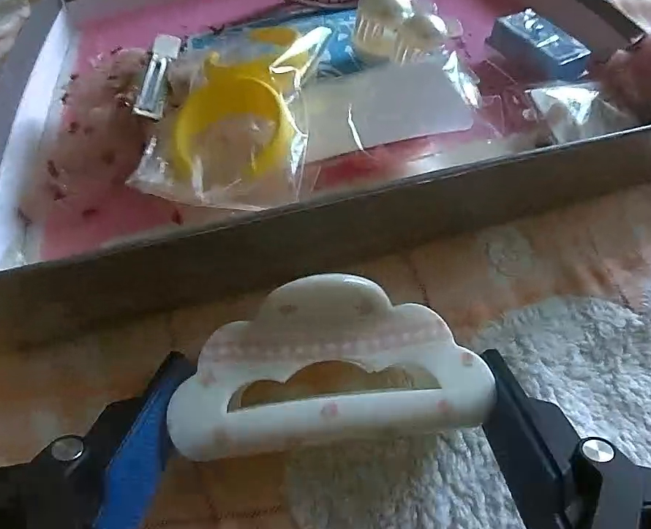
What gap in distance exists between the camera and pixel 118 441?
74 millimetres

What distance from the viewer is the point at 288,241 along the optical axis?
114 mm

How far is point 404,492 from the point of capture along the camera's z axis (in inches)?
4.30

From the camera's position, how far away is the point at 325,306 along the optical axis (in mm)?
97

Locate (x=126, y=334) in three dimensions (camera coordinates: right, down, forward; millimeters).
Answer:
(-60, 21, 125)

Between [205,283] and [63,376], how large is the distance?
5.6cm

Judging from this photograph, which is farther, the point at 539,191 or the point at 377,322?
the point at 539,191

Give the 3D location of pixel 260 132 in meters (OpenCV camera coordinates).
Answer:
(-0.018, -0.037, 0.123)

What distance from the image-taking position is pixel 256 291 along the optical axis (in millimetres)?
133

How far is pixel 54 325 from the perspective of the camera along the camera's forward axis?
11.5cm

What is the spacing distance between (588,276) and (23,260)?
20.3 centimetres

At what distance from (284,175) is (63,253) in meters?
0.083

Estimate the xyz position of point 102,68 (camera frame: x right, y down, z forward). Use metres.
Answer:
(-0.088, -0.076, 0.150)

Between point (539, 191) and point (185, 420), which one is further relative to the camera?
point (539, 191)

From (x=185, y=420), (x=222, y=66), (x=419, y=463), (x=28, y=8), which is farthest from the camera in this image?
(x=28, y=8)

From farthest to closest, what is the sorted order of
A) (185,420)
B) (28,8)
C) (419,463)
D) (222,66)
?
(28,8) → (222,66) → (419,463) → (185,420)

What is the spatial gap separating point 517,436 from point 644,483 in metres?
0.029

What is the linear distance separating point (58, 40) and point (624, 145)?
279 millimetres

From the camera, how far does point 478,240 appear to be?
0.146m

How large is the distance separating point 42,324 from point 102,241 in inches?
1.50

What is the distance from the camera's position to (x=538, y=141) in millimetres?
164

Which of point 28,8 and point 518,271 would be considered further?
point 28,8

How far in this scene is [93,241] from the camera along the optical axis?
140 millimetres
